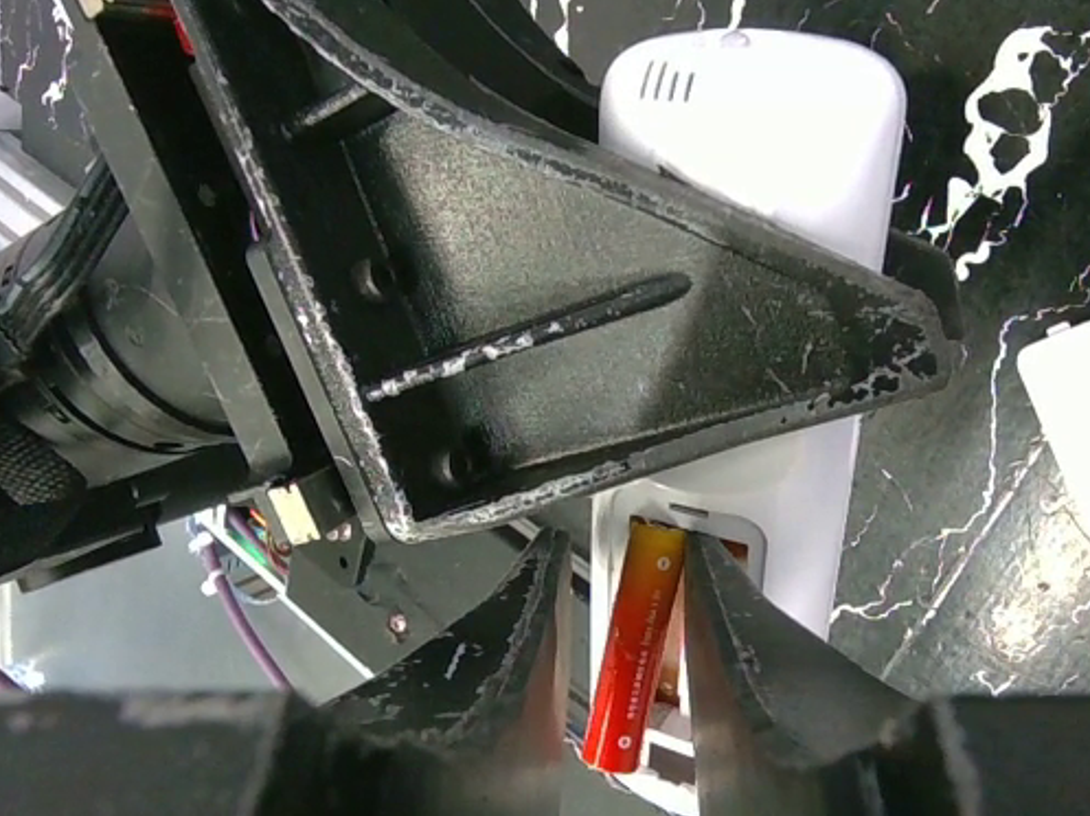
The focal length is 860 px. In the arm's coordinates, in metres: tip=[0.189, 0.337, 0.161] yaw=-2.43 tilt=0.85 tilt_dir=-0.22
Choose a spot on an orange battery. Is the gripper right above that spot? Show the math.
Orange battery: pixel (654, 560)
Where the gripper would land: (630, 555)
Error right in the picture ≈ 0.006 m
Error up in the picture ≈ 0.000 m
Picture right, in the arm's axes = (cos(yaw), sin(yaw)) = (cos(-2.43), sin(-2.43)) = (-0.757, -0.653)
Picture up, in the arm's axes = (-sin(yaw), cos(yaw)) = (0.653, -0.757)
Move = error right × picture right + error up × picture up = 0.006 × (-0.757, -0.653) + 0.000 × (0.653, -0.757) = (-0.005, -0.004) m
Target = tip + move = (0.189, 0.337) + (-0.005, -0.004) = (0.184, 0.333) m
Distance to move = √((-0.005)² + (-0.004)²) = 0.006 m
Lined up (within 0.02 m)? 0.006 < 0.02, so yes
